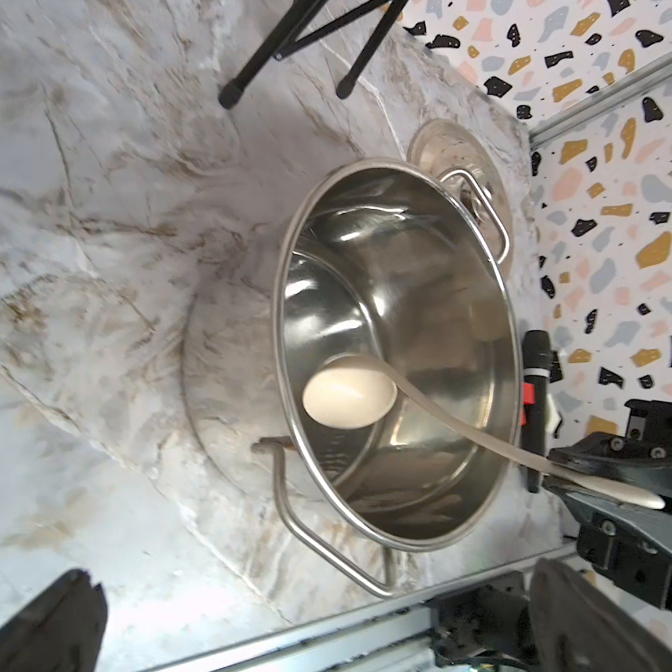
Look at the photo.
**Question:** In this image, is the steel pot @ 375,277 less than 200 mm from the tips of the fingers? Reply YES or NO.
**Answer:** NO

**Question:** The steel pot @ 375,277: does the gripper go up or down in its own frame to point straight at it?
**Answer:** down

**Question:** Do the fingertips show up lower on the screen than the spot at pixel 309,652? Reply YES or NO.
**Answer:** NO

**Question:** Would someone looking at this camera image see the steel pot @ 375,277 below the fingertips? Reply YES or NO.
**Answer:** NO

